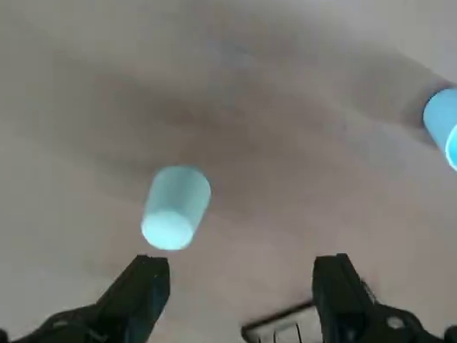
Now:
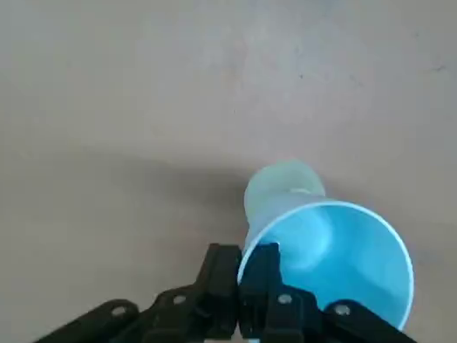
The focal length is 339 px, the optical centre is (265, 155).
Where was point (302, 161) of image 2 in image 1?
[199, 171]
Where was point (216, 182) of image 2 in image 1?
[135, 173]
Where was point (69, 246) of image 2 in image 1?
[26, 194]
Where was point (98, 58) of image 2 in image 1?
[44, 70]
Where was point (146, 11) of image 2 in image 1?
[84, 42]
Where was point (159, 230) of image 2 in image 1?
[92, 195]
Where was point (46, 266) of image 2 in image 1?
[10, 203]
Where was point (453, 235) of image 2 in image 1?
[297, 232]
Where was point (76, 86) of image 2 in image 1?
[26, 89]
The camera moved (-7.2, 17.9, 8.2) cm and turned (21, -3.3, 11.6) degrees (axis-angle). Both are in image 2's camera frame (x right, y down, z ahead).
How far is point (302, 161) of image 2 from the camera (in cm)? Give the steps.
Same point in image 1: (199, 171)
Lens distortion: small
Corrected for the turn = (199, 171) rotated by (-21, 3.3, -11.6) degrees = (232, 315)
Disparity in y = 315 − 161 = 154 px
Pixels from centre = 315 − 155 = 160 px
Depth = (focal length × move down − pixels from centre × move ahead) ÷ disparity = (339 × 17.9 − 160 × 8.2) ÷ 154 = (6068.1 − 1312) ÷ 154 = 4756.1 ÷ 154 = 30.9 cm
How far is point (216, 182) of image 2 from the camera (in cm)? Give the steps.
Same point in image 1: (135, 173)
Lens distortion: small
Corrected for the turn = (135, 173) rotated by (-21, 3.3, -11.6) degrees = (165, 331)
Disparity in y = 331 − 182 = 149 px
Pixels from centre = 331 − 155 = 176 px
Depth = (focal length × move down − pixels from centre × move ahead) ÷ disparity = (339 × 17.9 − 176 × 8.2) ÷ 149 = (6068.1 − 1443.2) ÷ 149 = 4624.9 ÷ 149 = 31.0 cm
